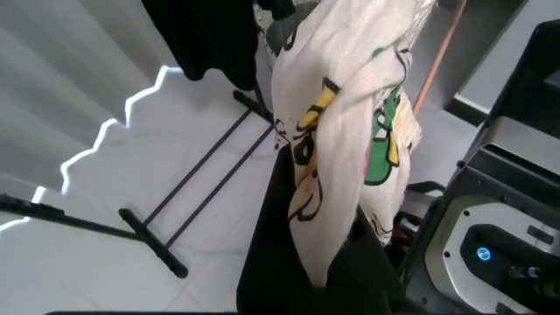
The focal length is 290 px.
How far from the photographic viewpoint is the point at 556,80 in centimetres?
38.9

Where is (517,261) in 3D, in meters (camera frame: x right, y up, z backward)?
(0.302, -0.127, -0.355)

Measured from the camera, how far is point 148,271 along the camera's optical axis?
110.1 centimetres

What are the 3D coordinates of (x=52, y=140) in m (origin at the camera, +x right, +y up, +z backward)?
(-1.021, 0.089, -1.266)

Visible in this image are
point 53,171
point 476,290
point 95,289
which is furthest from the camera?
point 53,171

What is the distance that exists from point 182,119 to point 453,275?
1272 millimetres

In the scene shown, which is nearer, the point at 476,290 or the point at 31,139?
the point at 476,290

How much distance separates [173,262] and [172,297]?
123 mm

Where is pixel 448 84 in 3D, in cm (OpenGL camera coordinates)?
(76.2, 33.9, -126.0)

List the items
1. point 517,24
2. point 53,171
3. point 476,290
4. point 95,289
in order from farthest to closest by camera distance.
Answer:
point 53,171 → point 95,289 → point 517,24 → point 476,290

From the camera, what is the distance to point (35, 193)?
4.229ft

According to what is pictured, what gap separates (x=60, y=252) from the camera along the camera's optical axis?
45.86 inches

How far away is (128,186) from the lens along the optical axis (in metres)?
1.259

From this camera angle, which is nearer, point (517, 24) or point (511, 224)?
point (511, 224)

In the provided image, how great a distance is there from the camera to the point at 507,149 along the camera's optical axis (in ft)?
1.111

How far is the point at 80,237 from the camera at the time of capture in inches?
46.58

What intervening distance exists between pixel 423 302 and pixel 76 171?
4.870 ft

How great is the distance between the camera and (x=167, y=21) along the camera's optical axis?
75.4 cm

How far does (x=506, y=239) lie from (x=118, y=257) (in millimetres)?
1249

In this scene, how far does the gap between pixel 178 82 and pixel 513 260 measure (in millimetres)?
1466

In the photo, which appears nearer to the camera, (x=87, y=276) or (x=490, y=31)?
(x=87, y=276)

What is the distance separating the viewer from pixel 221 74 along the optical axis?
144.2 centimetres

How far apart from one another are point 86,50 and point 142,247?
845mm
